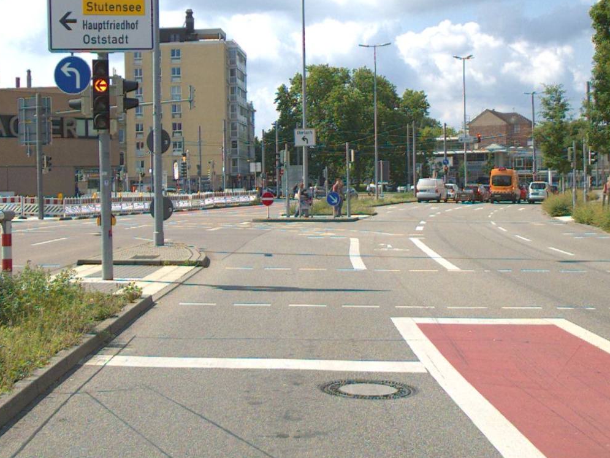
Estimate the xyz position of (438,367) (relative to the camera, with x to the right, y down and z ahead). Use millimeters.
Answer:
(1153, 1135, 8616)

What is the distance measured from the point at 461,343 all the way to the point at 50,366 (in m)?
4.20

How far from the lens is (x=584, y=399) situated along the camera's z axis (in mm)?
7320

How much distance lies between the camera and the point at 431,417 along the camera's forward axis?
671cm

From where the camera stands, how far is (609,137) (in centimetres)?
3677

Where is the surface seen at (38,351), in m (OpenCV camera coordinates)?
(-2.18, 0.96, 8.11)

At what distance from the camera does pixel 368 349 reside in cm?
945

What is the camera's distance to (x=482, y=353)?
363 inches

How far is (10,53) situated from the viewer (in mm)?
15644

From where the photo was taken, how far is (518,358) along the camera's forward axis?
9042 millimetres

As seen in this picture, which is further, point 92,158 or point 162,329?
point 92,158

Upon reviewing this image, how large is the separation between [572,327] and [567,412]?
14.1 feet

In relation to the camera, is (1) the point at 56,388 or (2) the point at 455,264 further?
(2) the point at 455,264

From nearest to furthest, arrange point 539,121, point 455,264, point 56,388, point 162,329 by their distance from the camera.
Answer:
point 56,388
point 162,329
point 455,264
point 539,121

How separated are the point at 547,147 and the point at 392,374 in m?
49.3

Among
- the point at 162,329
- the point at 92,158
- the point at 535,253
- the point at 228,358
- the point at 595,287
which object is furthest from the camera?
the point at 92,158

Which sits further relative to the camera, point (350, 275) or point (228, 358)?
point (350, 275)

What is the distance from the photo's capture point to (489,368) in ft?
27.8

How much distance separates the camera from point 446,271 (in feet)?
61.1

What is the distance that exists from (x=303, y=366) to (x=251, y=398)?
1.43m

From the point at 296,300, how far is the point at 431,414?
684 centimetres

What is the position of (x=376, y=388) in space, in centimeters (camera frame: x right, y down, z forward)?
(56, 117, 772)

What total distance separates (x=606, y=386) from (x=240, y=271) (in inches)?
435
